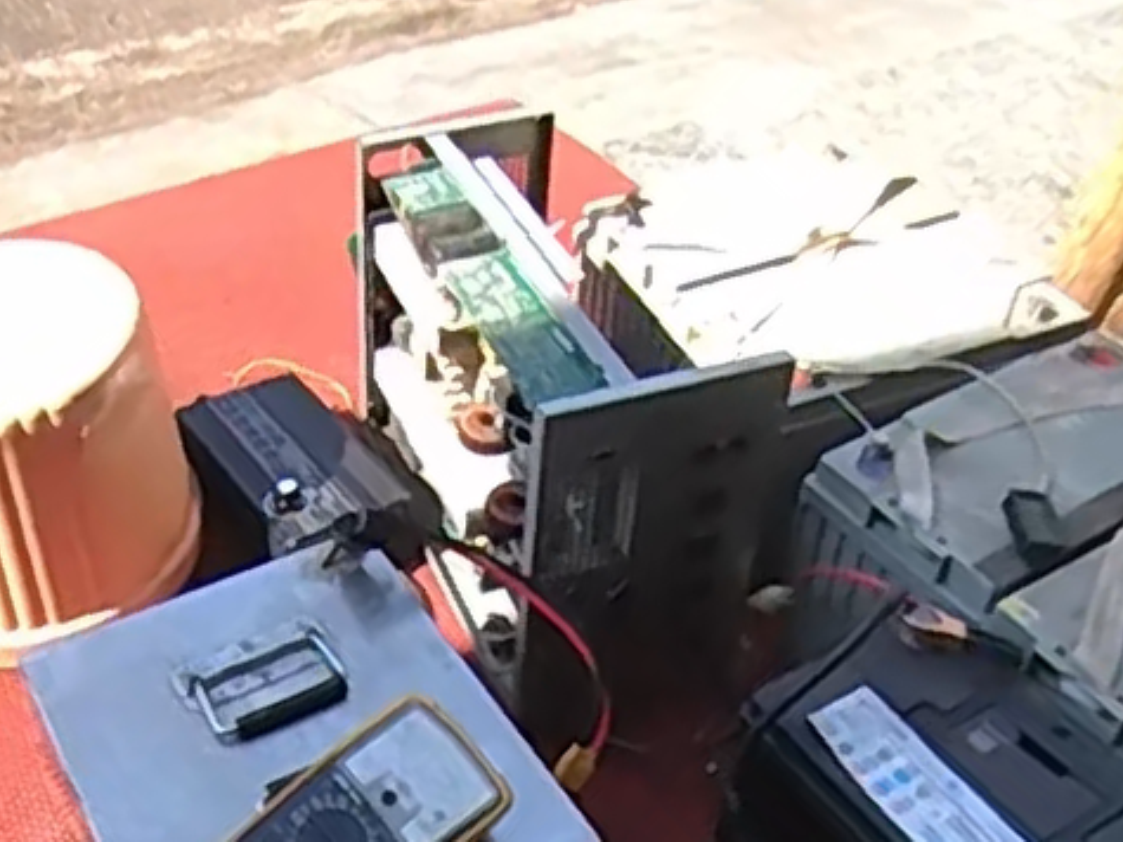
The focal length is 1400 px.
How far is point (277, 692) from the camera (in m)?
0.929
